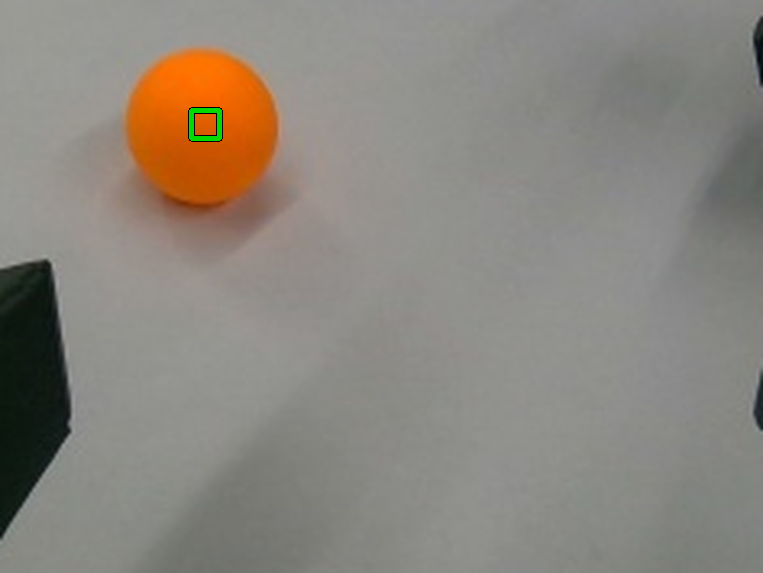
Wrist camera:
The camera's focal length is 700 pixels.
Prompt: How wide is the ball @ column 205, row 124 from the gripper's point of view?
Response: 1.5 inches

